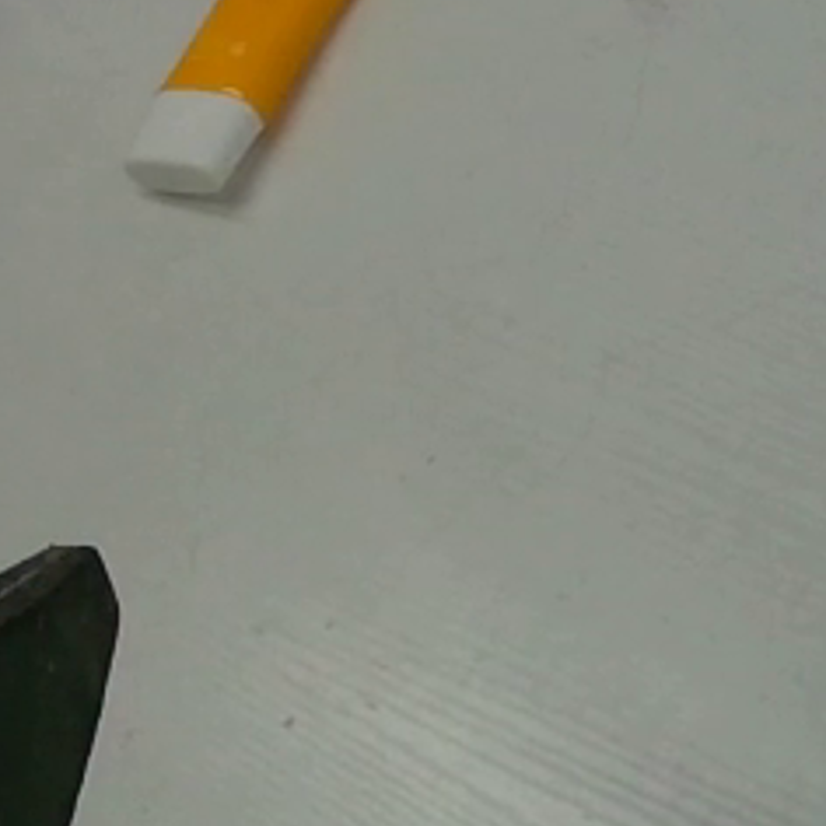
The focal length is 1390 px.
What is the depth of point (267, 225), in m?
0.399
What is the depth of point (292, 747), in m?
0.320
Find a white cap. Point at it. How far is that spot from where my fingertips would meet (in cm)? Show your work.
Where the fingertips would meet: at (513, 580), depth ≈ 14.9 cm
White cap: at (194, 138), depth ≈ 39.6 cm
Forward = object depth - fingertip depth = 39.6 - 14.9 = 24.7 cm
Right of the fingertips ≈ -9.2 cm
Down from the fingertips ≈ -9.2 cm
Straight-line distance = √(forward² + right² + down²) = √(24.7² + (-9.2)² + (-9.2)²) = 27.9 cm
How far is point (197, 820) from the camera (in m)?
0.315
